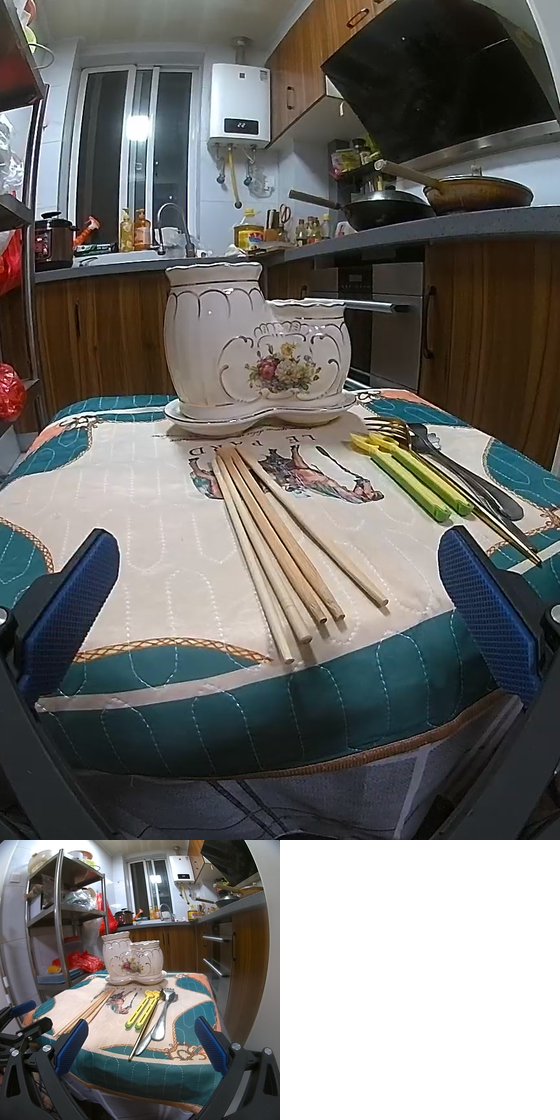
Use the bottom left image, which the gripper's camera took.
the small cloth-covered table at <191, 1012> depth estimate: 9 inches.
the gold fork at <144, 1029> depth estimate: 8 inches.
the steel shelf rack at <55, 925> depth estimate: 20 inches.
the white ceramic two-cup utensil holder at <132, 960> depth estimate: 14 inches.
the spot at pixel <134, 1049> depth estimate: 6 inches.
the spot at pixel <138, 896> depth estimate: 83 inches.
